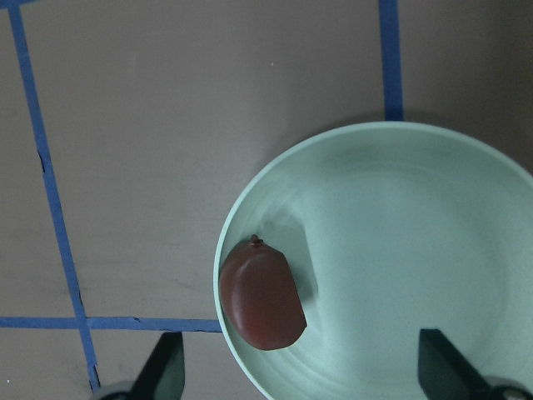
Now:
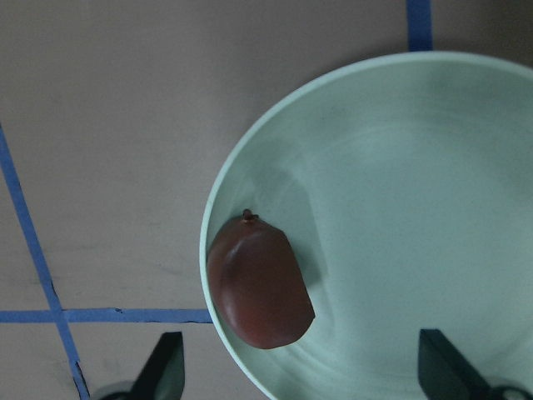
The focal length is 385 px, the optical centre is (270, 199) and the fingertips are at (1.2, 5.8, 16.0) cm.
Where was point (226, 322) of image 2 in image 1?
[234, 325]
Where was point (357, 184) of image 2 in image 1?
[344, 218]
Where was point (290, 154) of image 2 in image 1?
[290, 192]
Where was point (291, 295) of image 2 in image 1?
[287, 306]
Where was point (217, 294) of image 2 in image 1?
[227, 302]
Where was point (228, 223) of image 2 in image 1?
[238, 246]
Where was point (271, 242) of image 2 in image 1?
[273, 262]
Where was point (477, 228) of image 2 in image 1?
[439, 257]
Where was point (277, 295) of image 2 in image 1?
[276, 304]
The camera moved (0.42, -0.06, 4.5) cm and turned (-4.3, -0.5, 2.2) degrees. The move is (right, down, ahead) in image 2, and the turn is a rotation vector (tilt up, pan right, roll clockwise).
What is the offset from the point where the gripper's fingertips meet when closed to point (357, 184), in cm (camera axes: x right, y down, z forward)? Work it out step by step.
In image 1: (344, 218)
Lens distortion: small
Corrected for the turn = (344, 218) rotated by (4.3, 0.5, -2.2) degrees = (348, 186)
Disparity in x = 348 − 357 = -9 px, too small to triangulate
Estimated depth ≈ 18.7 cm
Right of the camera = (x − centre x) × depth / focal length = (357 − 270) × 18.7 / 385 = 4.2 cm
Down from the camera = (y − centre y) × depth / focal length = (184 − 199) × 18.7 / 385 = -0.7 cm
Offset = (right, down, depth) − fingertips = (4.2, -0.7, 18.7) − (1.2, 5.8, 16.0) = (3.0, -6.5, 2.7) cm
Between the fingers? no
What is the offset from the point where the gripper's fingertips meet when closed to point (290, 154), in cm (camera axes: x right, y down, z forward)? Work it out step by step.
In image 1: (290, 192)
Lens distortion: small
Corrected for the turn = (290, 192) rotated by (4.3, 0.5, -2.2) degrees = (293, 162)
Disparity in y = 162 − 154 = 8 px, too small to triangulate
Estimated depth ≈ 18.5 cm
Right of the camera = (x − centre x) × depth / focal length = (290 − 270) × 18.5 / 385 = 1.0 cm
Down from the camera = (y − centre y) × depth / focal length = (154 − 199) × 18.5 / 385 = -2.2 cm
Offset = (right, down, depth) − fingertips = (1.0, -2.2, 18.5) − (1.2, 5.8, 16.0) = (-0.2, -8.0, 2.5) cm
Between the fingers? no
